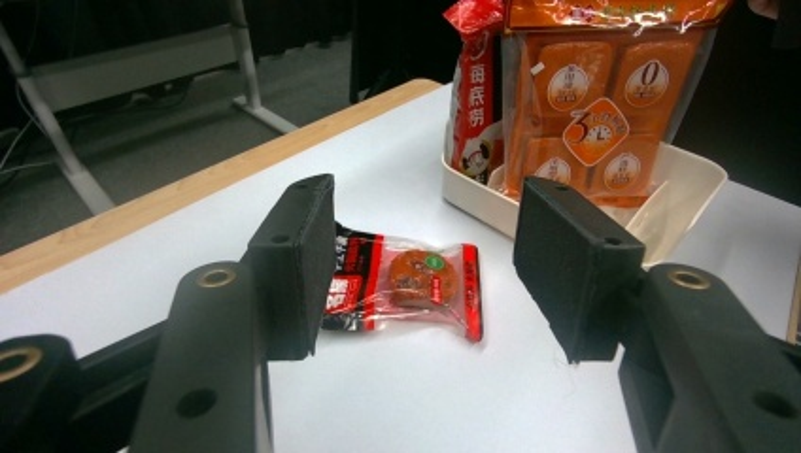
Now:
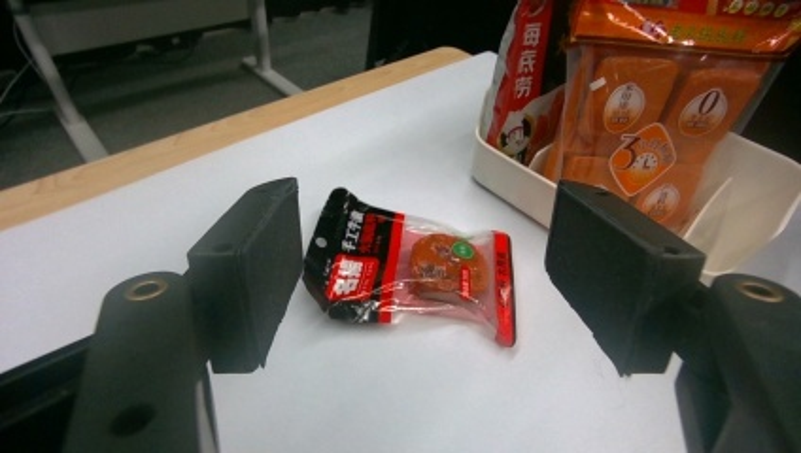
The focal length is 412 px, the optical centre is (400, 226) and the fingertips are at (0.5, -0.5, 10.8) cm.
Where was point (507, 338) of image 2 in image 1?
[475, 335]
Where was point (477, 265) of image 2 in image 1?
[447, 274]
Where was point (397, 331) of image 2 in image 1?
[381, 336]
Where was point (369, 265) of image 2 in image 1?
[353, 281]
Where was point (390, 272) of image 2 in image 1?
[371, 286]
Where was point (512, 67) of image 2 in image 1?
[464, 102]
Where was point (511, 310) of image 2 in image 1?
[478, 310]
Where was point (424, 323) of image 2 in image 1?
[404, 328]
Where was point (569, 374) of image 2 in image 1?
[530, 363]
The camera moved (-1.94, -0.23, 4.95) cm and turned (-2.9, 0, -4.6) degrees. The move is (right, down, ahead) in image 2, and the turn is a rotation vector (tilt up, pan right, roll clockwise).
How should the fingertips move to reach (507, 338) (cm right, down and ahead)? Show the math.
Same point in image 1: (475, 335)
Lens distortion: small
With the camera's turn undone = (475, 335) rotated by (2.9, 0, 4.6) degrees = (466, 319)
Shift in x = 466 - 507 = -41 px
Pixels from centre = 466 - 400 = 66 px
Depth = (focal length * move right - pixels from centre * move ahead) / shift = (412 * (-1.94) - 66 * 4.95) / (-41) = (-799.28 - 326.7) / (-41) = -1125.98 / (-41) = 27.5 cm
Right of the camera = (x - centre x) * depth / focal length = (507 - 400) * 27.5 / 412 = 7.1 cm
Down from the camera = (y - centre y) * depth / focal length = (338 - 226) * 27.5 / 412 = 7.5 cm
From the fingertips = (right, down, depth) - fingertips = (7.1, 7.5, 27.5) - (0.5, -0.5, 10.8) = (6.6, 8.0, 16.7) cm
Between the fingers? no
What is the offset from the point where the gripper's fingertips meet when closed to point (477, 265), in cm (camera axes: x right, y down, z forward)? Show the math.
Same point in image 1: (447, 274)
Lens distortion: small
With the camera's turn undone = (447, 274) rotated by (2.9, 0, 4.6) degrees = (444, 257)
Shift in x = 444 - 477 = -33 px
Pixels from centre = 444 - 400 = 44 px
Depth = (focal length * move right - pixels from centre * move ahead) / shift = (412 * (-1.94) - 44 * 4.95) / (-33) = (-799.28 - 217.8) / (-33) = -1017.08 / (-33) = 30.8 cm
Right of the camera = (x - centre x) * depth / focal length = (477 - 400) * 30.8 / 412 = 5.8 cm
Down from the camera = (y - centre y) * depth / focal length = (265 - 226) * 30.8 / 412 = 2.9 cm
From the fingertips = (right, down, depth) - fingertips = (5.8, 2.9, 30.8) - (0.5, -0.5, 10.8) = (5.3, 3.4, 20.0) cm
Between the fingers? no
